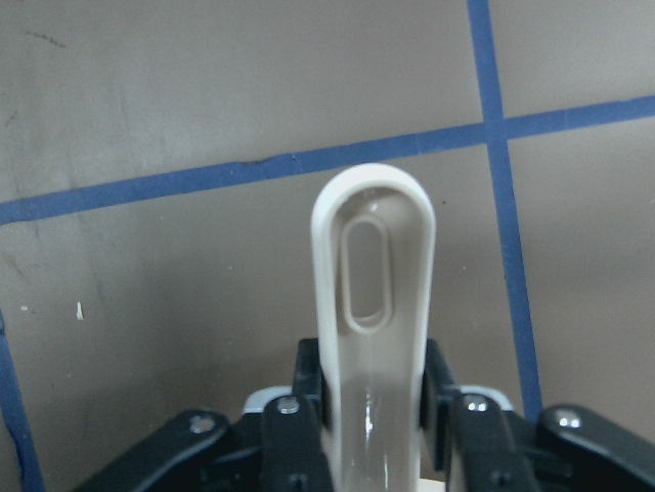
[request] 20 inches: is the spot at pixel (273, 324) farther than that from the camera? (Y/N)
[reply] N
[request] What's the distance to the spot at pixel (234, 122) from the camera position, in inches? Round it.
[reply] approx. 8 inches
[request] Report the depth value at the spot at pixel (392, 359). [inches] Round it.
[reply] approx. 6 inches
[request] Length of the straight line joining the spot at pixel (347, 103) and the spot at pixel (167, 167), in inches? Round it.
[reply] approx. 3 inches
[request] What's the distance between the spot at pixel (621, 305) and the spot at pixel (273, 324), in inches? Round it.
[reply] approx. 7 inches
